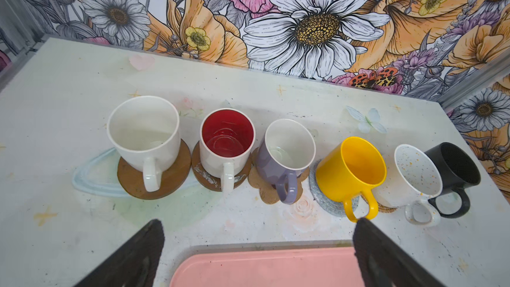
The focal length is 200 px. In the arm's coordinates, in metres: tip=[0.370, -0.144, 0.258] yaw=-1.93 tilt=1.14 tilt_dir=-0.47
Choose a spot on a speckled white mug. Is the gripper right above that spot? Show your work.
Speckled white mug: at (410, 192)
Going straight down, the gripper lands at: (216, 267)
Gap right in the picture ≈ 0.298 m
Gap up in the picture ≈ 0.092 m
Picture right, in the arm's axes = (cos(yaw), sin(yaw)) = (cos(-1.93), sin(-1.93)) = (-0.352, -0.936)
Picture up, in the arm's axes = (-sin(yaw), cos(yaw)) = (0.936, -0.352)
Move = gap right × picture right + gap up × picture up = 0.298 × (-0.352, -0.936) + 0.092 × (0.936, -0.352) = (-0.019, -0.311) m
New position = tip + move = (0.370, -0.144) + (-0.019, -0.311) = (0.351, -0.455) m
Distance to move = √((-0.019)² + (-0.311)²) = 0.312 m
Lined up (within 0.02 m)? 0.312 ≥ 0.02, so no
